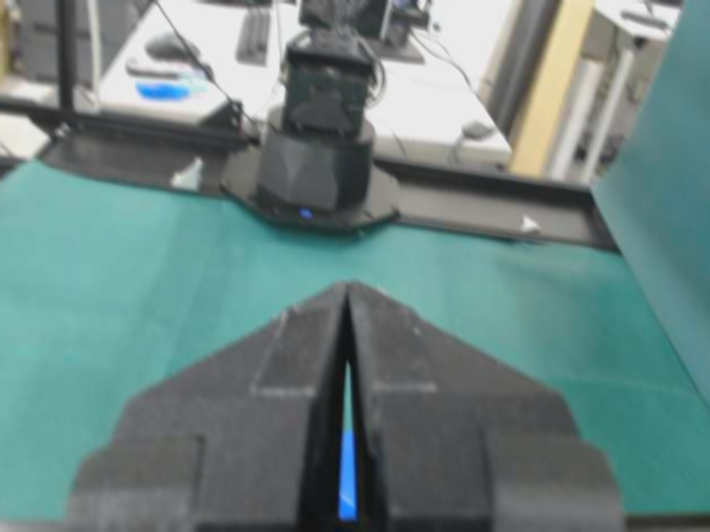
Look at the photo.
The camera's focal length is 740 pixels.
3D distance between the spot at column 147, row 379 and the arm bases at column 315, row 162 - 31 cm.
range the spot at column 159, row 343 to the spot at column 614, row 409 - 37 cm.
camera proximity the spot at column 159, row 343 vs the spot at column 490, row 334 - The spot at column 159, row 343.
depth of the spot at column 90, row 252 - 67 cm.
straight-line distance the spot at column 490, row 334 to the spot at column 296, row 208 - 25 cm.
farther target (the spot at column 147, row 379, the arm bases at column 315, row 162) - The arm bases at column 315, row 162.
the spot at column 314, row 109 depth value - 73 cm.
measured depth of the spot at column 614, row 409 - 60 cm.
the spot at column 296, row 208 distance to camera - 78 cm.
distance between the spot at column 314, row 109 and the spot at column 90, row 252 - 25 cm.
